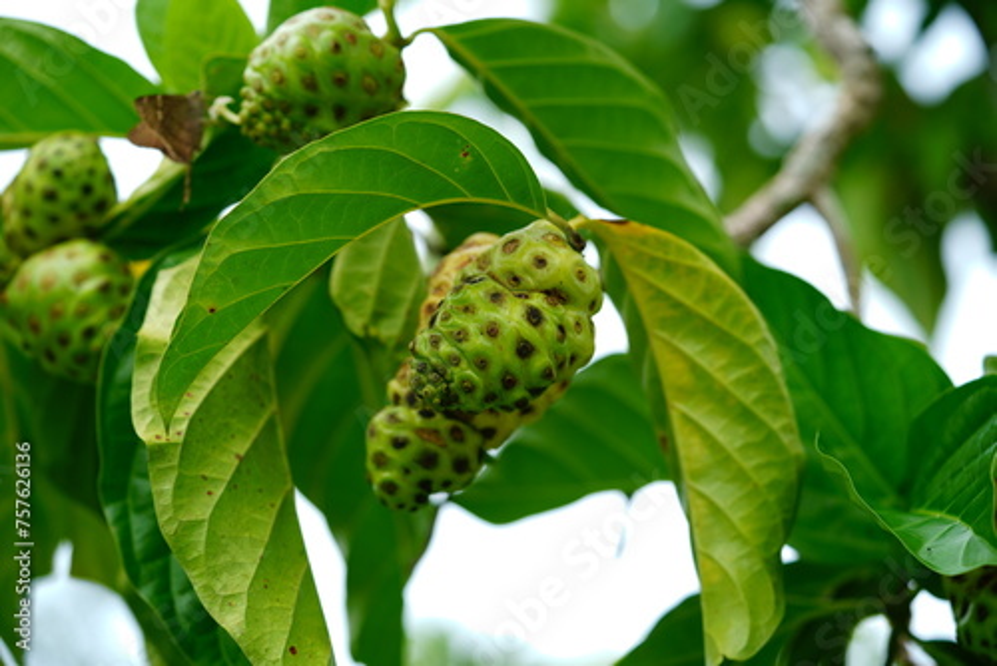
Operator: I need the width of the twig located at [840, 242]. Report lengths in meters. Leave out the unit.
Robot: 0.008
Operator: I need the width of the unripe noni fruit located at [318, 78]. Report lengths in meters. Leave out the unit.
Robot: 0.051
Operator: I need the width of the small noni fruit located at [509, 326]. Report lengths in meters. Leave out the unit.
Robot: 0.042
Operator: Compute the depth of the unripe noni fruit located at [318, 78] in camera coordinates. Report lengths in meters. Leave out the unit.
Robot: 0.592
